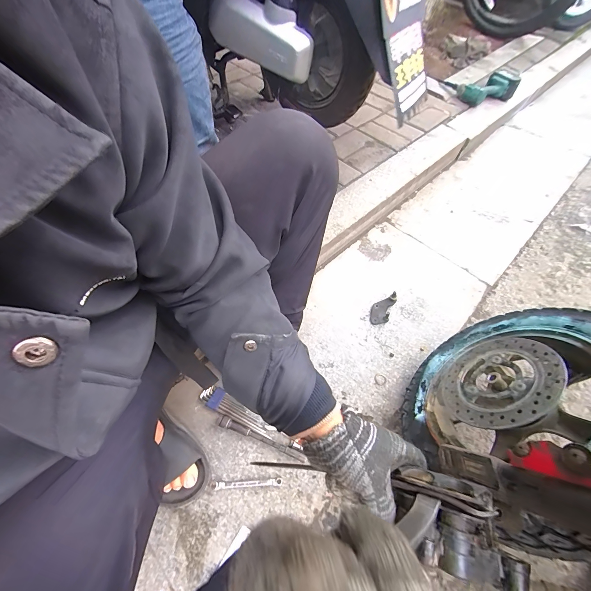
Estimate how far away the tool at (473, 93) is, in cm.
128.3
